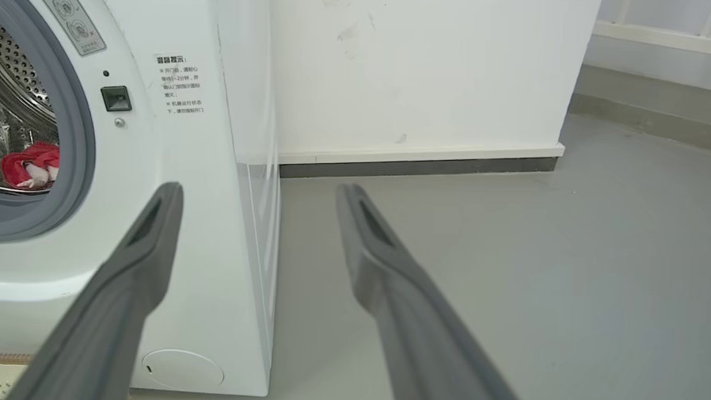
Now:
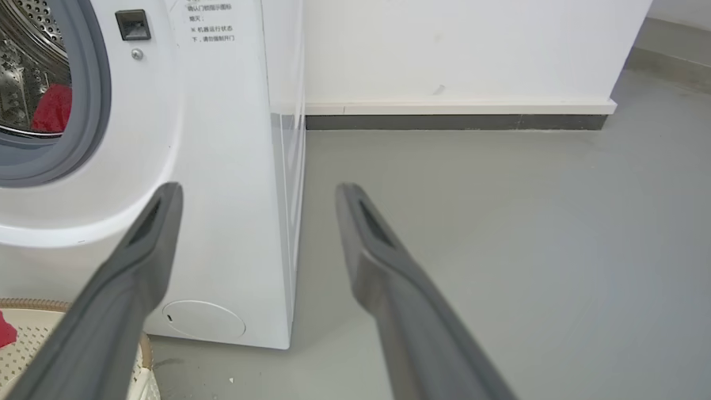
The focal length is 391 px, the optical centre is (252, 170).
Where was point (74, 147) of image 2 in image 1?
[59, 204]
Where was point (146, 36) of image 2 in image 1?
[128, 108]
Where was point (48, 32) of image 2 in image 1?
[34, 92]
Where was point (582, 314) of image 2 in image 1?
[545, 347]
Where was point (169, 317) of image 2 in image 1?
[148, 368]
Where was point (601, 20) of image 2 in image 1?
[541, 74]
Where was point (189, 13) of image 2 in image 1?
[164, 90]
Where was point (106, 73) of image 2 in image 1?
[91, 137]
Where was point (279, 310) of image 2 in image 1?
[256, 355]
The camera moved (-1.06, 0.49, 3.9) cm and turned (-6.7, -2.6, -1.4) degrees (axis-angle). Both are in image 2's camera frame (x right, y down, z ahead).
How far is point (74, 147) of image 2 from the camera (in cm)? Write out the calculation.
In image 1: (59, 204)
Lens distortion: small
Corrected for the turn = (59, 204) rotated by (6.7, 2.6, 1.4) degrees = (81, 154)
Shift in x = 81 - 74 = 7 px, too small to triangulate
Estimated depth ≈ 37.1 cm
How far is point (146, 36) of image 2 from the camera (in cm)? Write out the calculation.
In image 1: (128, 108)
Lens distortion: small
Corrected for the turn = (128, 108) rotated by (6.7, 2.6, 1.4) degrees = (146, 58)
Shift in y = 58 - 36 = 22 px
Pixels from centre = 58 - 170 = -112 px
Depth = (focal length * move down - pixels from centre * move ahead) / shift = (391 * 0.49 - (-112) * 3.9) / 22 = (191.59 - (-436.8)) / 22 = 628.39 / 22 = 28.6 cm
